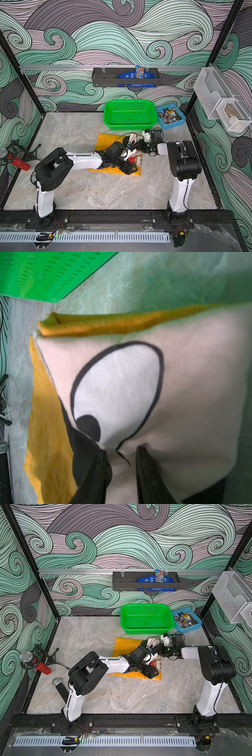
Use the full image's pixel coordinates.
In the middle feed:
Q: In this wrist-cam shot, is the basket at <22, 274> right of the fingers? Yes or no?
A: no
Q: I'm the arm. In my wrist camera, how far is the basket at <22, 274> above or below where I'm pointing? Tell me briefly.
A: Estimate: 0.109 meters up.
Q: I need the approach-axis distance from the fingertips to the basket at <22, 274>. Tell me briefly.
A: Still 0.097 meters.
